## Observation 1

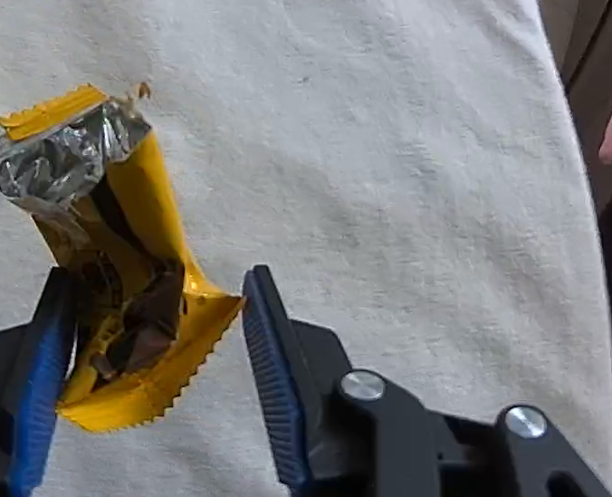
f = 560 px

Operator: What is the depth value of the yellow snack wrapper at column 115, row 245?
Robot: It's roughly 10.5 centimetres from the lens.
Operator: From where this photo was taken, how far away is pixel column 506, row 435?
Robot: That's 7.8 centimetres.
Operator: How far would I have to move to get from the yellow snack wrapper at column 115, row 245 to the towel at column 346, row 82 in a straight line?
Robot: 17.1 centimetres or so.
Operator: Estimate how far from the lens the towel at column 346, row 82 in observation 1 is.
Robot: Close to 24.8 centimetres.
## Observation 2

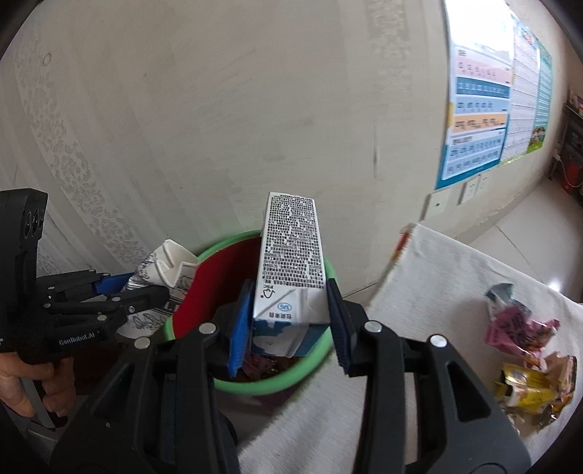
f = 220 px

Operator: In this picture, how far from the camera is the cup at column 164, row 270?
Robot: The depth is 16.0 centimetres.
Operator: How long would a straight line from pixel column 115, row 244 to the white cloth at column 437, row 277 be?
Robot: Somewhere around 52.9 centimetres.
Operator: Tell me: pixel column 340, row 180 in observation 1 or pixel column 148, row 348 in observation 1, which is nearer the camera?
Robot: Going with pixel column 148, row 348 in observation 1.
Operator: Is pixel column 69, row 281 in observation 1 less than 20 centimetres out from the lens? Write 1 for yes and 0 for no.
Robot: 1
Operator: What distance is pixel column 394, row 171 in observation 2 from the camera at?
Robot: 39.3 centimetres, roughly.
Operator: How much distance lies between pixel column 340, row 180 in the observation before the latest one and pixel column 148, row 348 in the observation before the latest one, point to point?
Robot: Roughly 14.0 centimetres.
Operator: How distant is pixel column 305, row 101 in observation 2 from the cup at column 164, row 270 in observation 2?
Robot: About 26.3 centimetres, straight-line.
